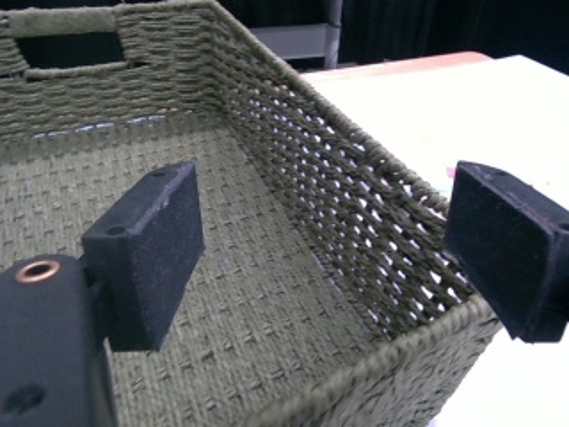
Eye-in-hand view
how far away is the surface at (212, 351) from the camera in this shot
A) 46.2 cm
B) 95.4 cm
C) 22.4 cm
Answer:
C
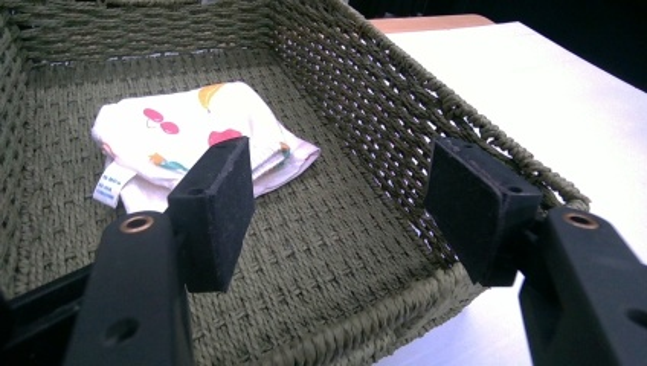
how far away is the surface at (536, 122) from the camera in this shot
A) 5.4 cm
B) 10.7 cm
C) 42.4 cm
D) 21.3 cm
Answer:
C
